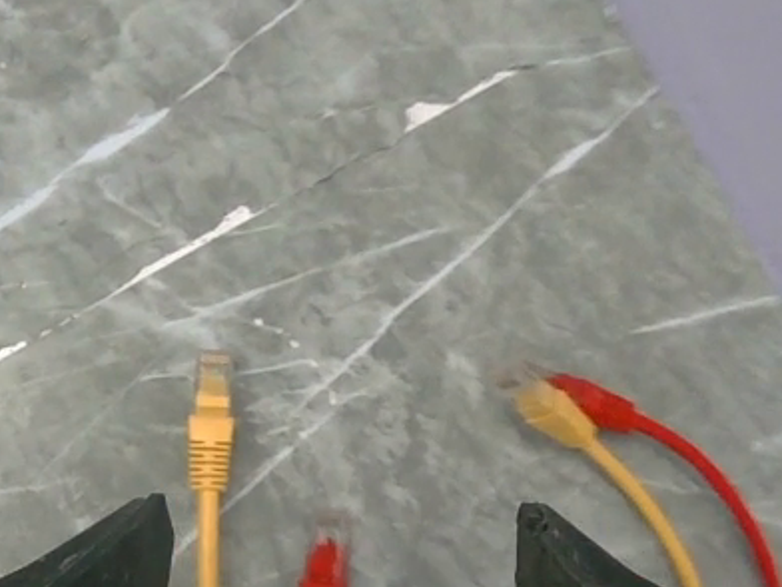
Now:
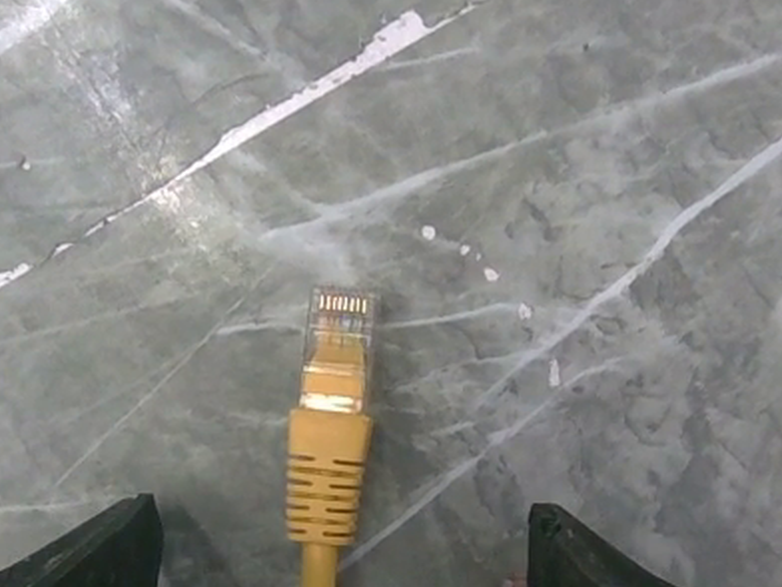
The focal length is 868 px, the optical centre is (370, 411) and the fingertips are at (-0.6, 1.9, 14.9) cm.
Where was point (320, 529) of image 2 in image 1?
[209, 480]
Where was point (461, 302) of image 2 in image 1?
[279, 359]
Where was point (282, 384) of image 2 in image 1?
[179, 408]
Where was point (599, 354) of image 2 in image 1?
[356, 386]
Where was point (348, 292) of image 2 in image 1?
[216, 352]
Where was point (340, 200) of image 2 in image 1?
[208, 304]
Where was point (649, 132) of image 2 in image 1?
[373, 268]
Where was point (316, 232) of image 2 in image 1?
[195, 322]
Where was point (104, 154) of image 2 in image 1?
[72, 280]
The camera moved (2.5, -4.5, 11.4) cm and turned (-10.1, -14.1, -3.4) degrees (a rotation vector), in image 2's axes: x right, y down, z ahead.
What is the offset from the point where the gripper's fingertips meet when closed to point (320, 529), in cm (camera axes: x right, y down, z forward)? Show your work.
Same point in image 1: (209, 480)
Lens distortion: small
Corrected for the turn = (209, 480) rotated by (10.1, 14.1, 3.4) degrees = (426, 323)
Shift in y = 323 − 529 = -206 px
Pixels from centre = 323 − 411 = -88 px
Depth = (focal length × move down − pixels from centre × move ahead) / shift = (868 × (-4.5) − (-88) × 11.4) / (-206) = (-3906 − (-1003.2)) / (-206) = -2902.8 / (-206) = 14.1 cm
Right of the camera = (x − centre x) × depth / focal length = (320 − 370) × 14.1 / 868 = -0.8 cm
Down from the camera = (y − centre y) × depth / focal length = (529 − 411) × 14.1 / 868 = 1.9 cm
Offset = (right, down, depth) − fingertips = (-0.8, 1.9, 14.1) − (-0.6, 1.9, 14.9) = (-0.2, 0.0, -0.8) cm
Is that point where the fingertips would close? yes
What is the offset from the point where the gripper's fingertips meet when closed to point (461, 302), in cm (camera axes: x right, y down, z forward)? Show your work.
Same point in image 1: (279, 359)
Lens distortion: small
Corrected for the turn = (279, 359) rotated by (10.1, 14.1, 3.4) degrees = (503, 202)
Shift in y = 202 − 302 = -100 px
Pixels from centre = 202 − 411 = -209 px
Depth = (focal length × move down − pixels from centre × move ahead) / shift = (868 × (-4.5) − (-209) × 11.4) / (-100) = (-3906 − (-2382.6)) / (-100) = -1523.4 / (-100) = 15.2 cm
Right of the camera = (x − centre x) × depth / focal length = (461 − 370) × 15.2 / 868 = 1.6 cm
Down from the camera = (y − centre y) × depth / focal length = (302 − 411) × 15.2 / 868 = -1.9 cm
Offset = (right, down, depth) − fingertips = (1.6, -1.9, 15.2) − (-0.6, 1.9, 14.9) = (2.2, -3.8, 0.3) cm
Is that point where the fingertips would close? no
